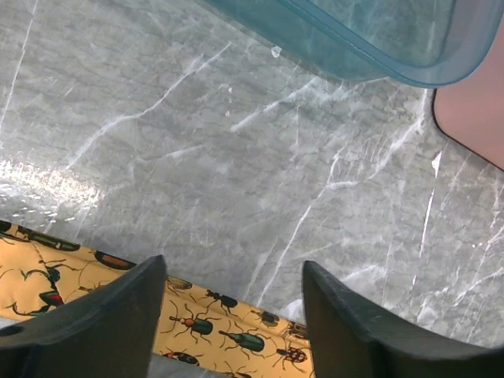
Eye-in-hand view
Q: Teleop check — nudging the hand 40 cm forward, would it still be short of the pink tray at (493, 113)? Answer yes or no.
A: no
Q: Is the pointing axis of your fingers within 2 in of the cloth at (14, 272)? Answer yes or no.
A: no
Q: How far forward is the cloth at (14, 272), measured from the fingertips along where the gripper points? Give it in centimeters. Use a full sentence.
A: For the fingertips to be even with the cloth at (14, 272), the arm must advance 0.9 cm.
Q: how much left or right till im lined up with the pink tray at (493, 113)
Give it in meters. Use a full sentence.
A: Measured sideways from the fingers, the position of the pink tray at (493, 113) is 0.189 m to the right.
